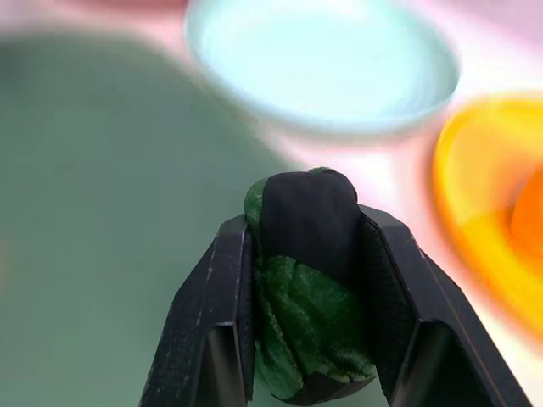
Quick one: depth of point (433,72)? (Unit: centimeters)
24.9
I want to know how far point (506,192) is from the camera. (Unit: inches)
7.4
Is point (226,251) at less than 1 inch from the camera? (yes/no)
No
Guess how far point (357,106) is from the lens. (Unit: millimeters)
225
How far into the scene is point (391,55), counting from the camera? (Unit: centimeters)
27.5
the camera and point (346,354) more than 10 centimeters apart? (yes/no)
No
